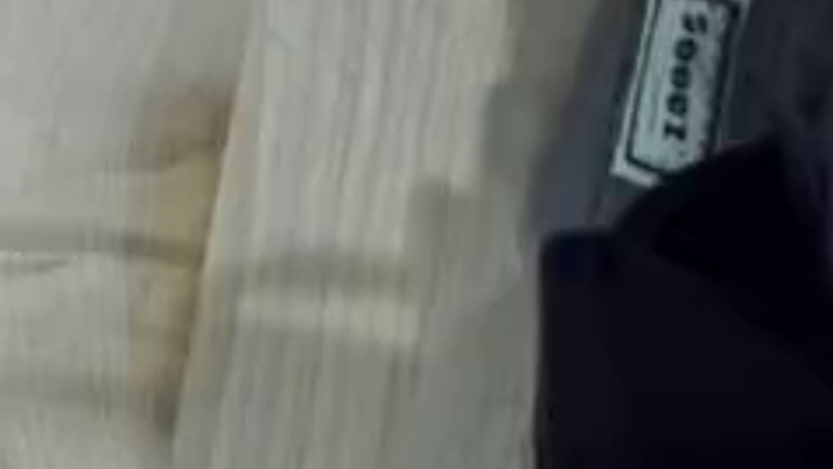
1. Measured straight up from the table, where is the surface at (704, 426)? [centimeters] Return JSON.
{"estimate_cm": 16.2}
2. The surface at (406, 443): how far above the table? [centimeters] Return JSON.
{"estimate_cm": 0.0}
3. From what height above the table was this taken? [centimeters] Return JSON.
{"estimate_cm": 25.5}
